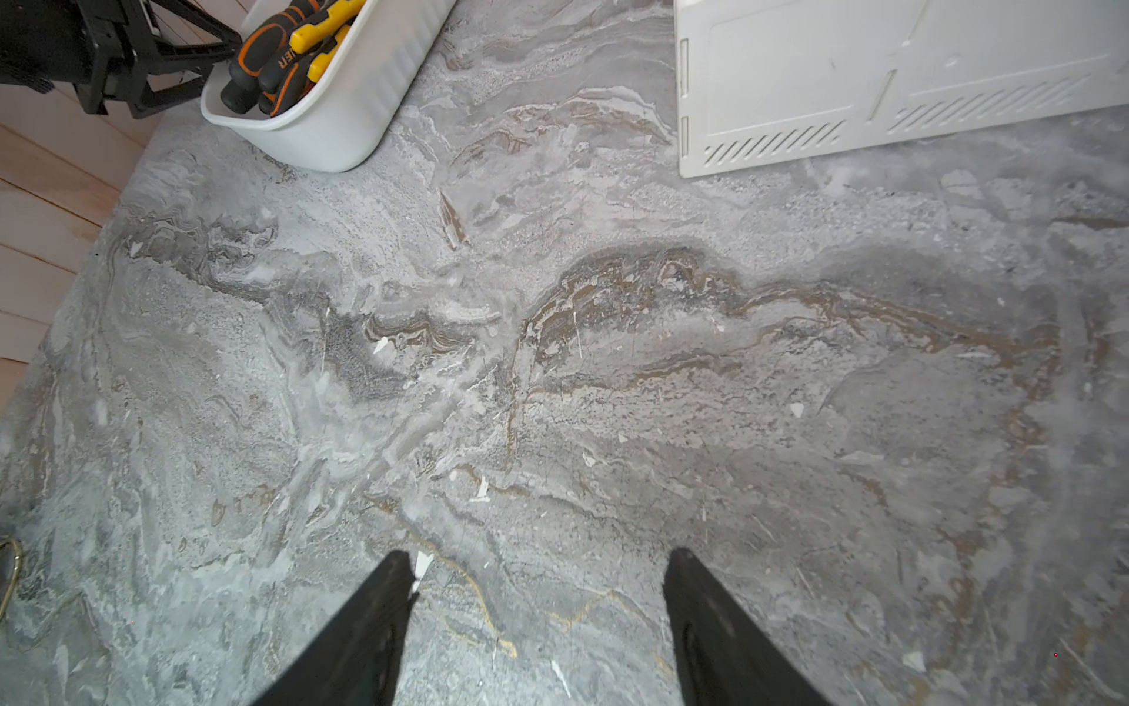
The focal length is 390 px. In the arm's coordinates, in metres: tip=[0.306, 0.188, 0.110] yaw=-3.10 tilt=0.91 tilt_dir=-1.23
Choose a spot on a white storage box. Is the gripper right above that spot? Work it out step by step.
White storage box: at (327, 133)
Going straight down, the gripper lands at: (621, 550)
Gap right in the picture ≈ -0.204 m
Gap up in the picture ≈ 0.274 m
Picture right, in the arm's axes = (cos(yaw), sin(yaw)) = (cos(-3.10), sin(-3.10)) = (-0.999, -0.042)
Picture up, in the arm's axes = (-sin(yaw), cos(yaw)) = (0.042, -0.999)
Move = gap right * picture right + gap up * picture up = -0.204 * (-0.999, -0.042) + 0.274 * (0.042, -0.999) = (0.215, -0.265) m
New position = tip + move = (0.306, 0.188) + (0.215, -0.265) = (0.521, -0.077) m
Length of the move = sqrt(0.215^2 + (-0.265)^2) = 0.341 m
Lined up (within 0.02 m)? 0.341 >= 0.02, so no
